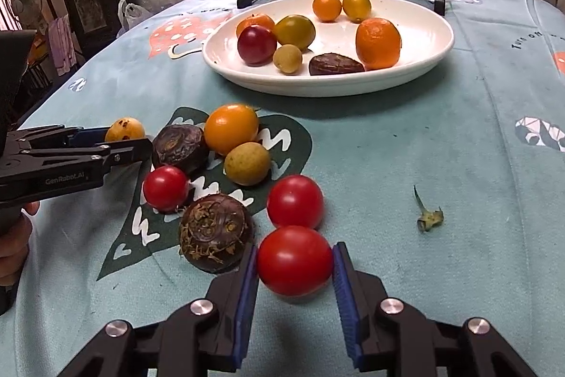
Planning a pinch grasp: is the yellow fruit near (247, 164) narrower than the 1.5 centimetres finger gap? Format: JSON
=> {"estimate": false}
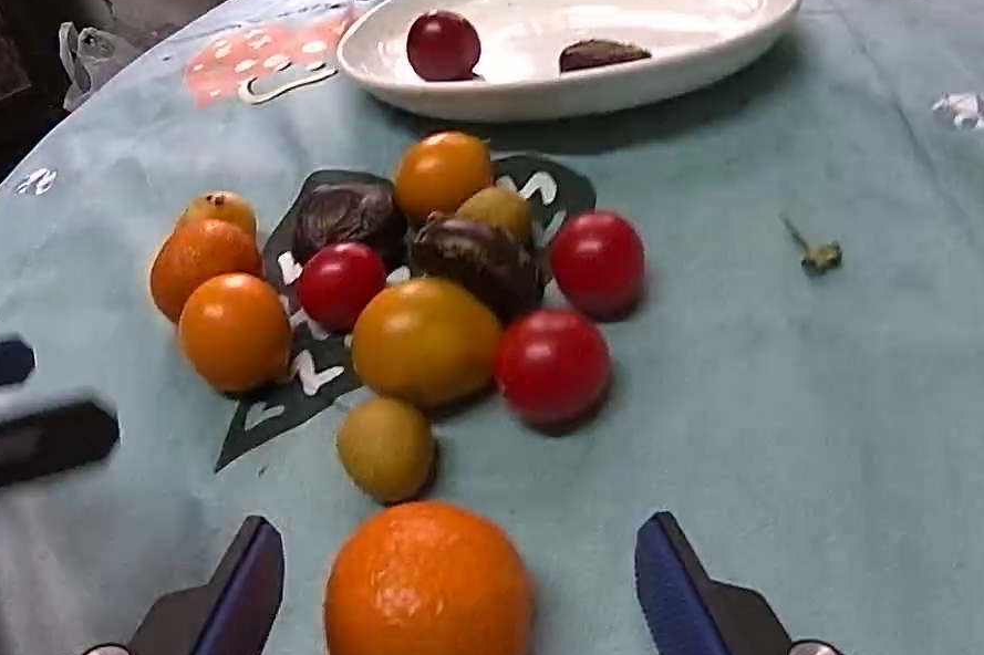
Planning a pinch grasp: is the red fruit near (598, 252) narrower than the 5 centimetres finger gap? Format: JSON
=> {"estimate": true}
